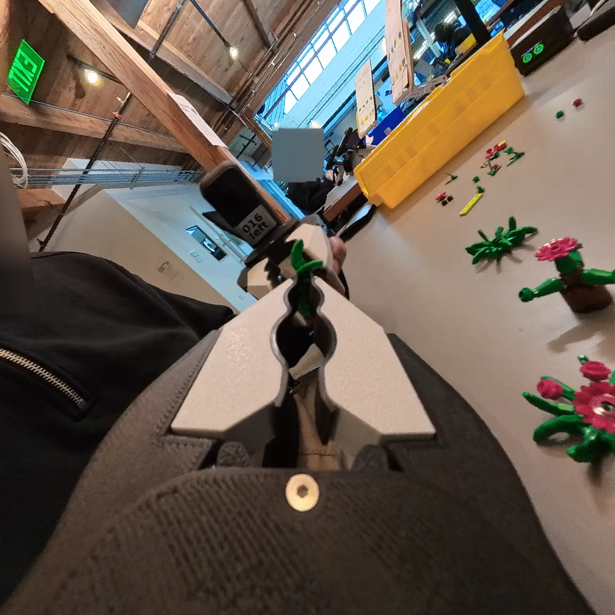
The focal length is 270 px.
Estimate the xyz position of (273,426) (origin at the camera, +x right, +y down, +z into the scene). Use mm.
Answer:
(-9, 31, 72)

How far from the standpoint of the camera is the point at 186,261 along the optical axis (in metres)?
4.25

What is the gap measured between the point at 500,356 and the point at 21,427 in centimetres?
29.8

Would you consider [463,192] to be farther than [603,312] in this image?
Yes

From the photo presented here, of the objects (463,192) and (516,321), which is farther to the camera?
(463,192)

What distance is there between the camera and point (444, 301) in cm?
22.3

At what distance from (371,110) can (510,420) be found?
2.69m

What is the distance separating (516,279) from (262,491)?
0.21 metres

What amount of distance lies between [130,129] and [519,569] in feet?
18.00

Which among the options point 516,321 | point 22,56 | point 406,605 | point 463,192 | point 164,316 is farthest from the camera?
point 22,56

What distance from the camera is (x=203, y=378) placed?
0.252 feet

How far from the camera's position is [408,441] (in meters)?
0.06

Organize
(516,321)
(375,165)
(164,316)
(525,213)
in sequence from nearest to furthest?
(516,321), (525,213), (164,316), (375,165)

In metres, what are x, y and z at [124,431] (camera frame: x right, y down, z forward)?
(-0.043, 0.029, 0.063)

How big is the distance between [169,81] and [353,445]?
18.196 feet

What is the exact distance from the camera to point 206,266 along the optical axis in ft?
15.10

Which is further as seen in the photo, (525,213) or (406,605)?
(525,213)

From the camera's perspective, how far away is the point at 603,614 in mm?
77

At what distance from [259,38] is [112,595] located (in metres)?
6.91

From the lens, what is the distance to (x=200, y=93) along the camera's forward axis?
4.71m

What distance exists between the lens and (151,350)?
0.27m

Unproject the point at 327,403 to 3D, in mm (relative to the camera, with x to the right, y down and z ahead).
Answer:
(5, 25, 71)

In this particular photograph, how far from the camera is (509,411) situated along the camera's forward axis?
0.13 m
